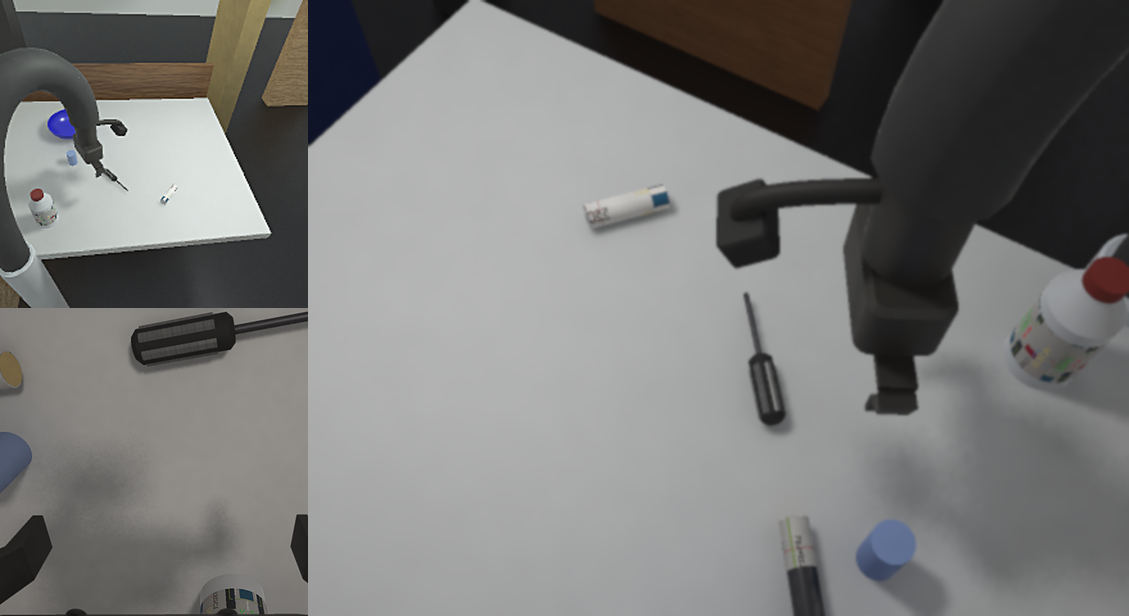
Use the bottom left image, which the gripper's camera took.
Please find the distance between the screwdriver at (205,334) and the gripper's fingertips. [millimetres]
100 millimetres
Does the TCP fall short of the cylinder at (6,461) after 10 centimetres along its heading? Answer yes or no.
No
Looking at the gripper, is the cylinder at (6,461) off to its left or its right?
Left
